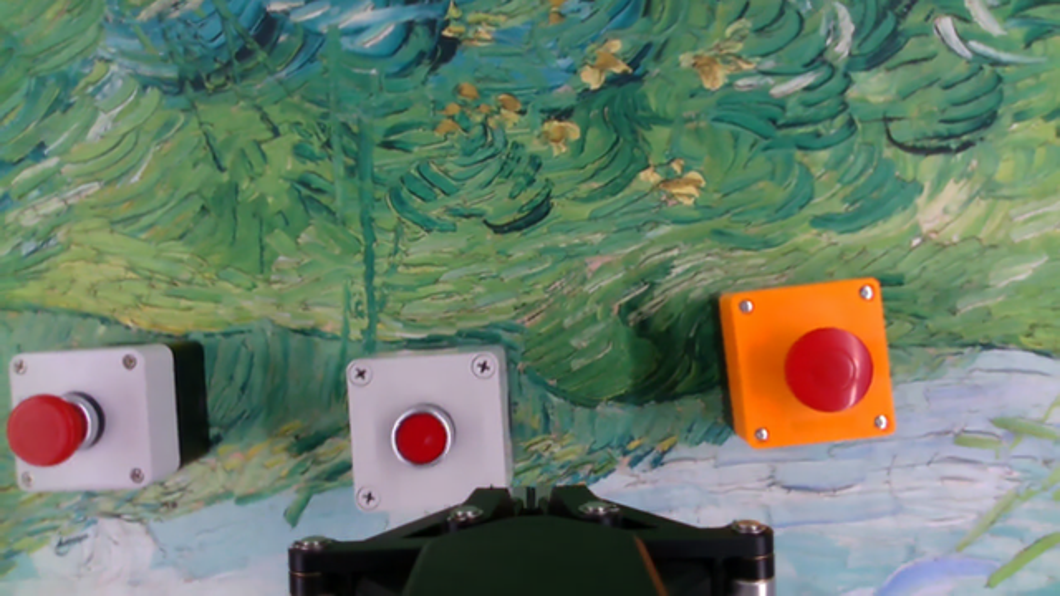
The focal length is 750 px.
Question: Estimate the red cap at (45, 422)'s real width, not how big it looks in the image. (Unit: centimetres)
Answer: roughly 3 cm

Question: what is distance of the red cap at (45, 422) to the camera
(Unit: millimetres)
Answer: It's 356 mm away.

